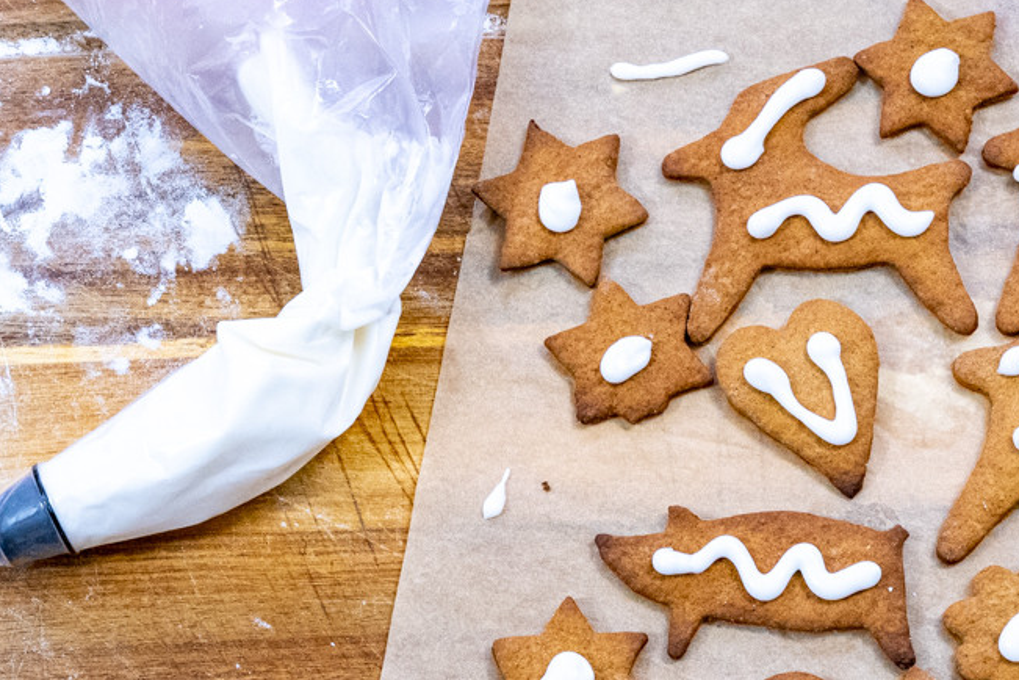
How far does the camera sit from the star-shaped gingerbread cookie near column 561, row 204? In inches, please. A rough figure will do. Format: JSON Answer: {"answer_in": 24}
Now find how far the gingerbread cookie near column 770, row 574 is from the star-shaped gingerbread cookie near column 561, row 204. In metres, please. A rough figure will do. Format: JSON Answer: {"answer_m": 0.12}
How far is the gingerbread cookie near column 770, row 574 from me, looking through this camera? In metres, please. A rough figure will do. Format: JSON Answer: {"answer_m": 0.59}
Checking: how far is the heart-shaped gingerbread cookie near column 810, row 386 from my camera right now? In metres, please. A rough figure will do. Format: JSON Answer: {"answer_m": 0.60}
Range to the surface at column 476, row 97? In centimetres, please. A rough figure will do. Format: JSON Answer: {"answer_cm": 63}
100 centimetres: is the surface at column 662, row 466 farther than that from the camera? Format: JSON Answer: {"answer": false}
